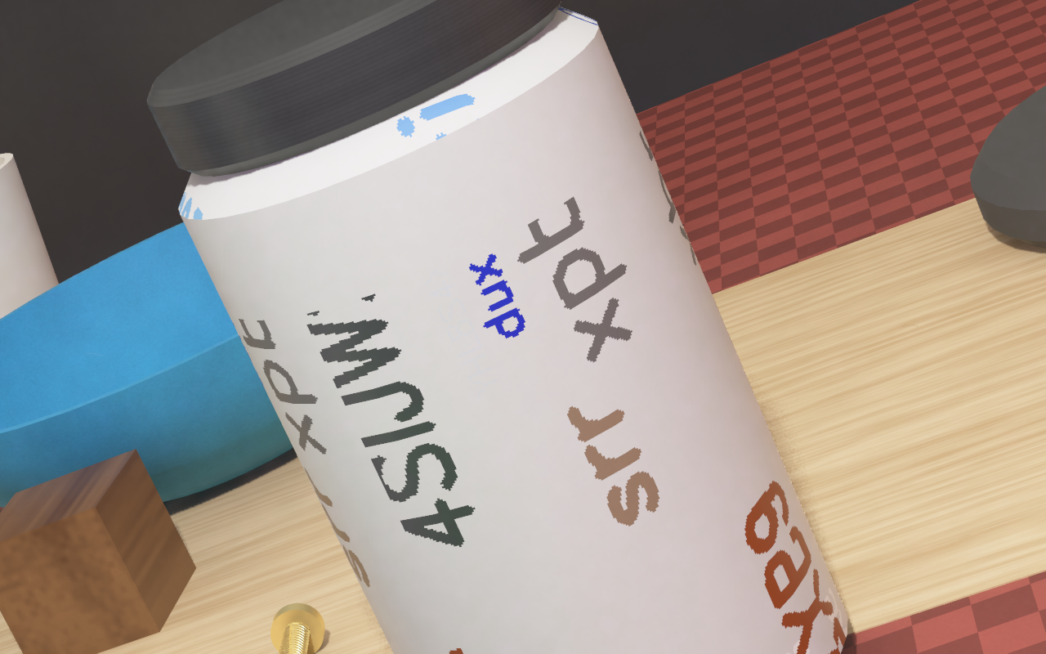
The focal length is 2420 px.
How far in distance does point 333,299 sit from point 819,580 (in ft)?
0.325

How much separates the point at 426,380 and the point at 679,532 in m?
0.048

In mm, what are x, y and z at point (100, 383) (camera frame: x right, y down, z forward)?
(-130, 17, 744)

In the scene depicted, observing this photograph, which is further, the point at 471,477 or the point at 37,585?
the point at 37,585

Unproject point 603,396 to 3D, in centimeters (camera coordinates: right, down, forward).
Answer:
(1.2, 1.1, 37.2)

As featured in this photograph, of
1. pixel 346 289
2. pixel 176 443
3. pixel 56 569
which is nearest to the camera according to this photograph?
pixel 346 289

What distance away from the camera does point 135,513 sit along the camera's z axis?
58.0 cm

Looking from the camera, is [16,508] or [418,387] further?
[16,508]

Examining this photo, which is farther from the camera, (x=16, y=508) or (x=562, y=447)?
(x=16, y=508)

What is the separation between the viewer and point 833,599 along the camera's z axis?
1.343ft

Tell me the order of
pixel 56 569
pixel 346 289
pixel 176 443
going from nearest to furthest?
pixel 346 289
pixel 56 569
pixel 176 443

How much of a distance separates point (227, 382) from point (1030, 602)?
0.257 m

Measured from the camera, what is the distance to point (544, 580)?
1.235ft

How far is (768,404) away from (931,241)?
83mm

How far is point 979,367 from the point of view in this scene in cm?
51.2

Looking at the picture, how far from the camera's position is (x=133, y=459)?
590 mm

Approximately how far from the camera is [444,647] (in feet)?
1.276

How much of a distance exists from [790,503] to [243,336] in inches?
3.73

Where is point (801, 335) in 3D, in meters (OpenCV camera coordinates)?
(0.066, 0.002, 0.576)

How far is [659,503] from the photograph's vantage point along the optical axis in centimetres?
37.8

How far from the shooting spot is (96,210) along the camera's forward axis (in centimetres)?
102.4

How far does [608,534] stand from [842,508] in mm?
111

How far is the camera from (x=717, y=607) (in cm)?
38.4
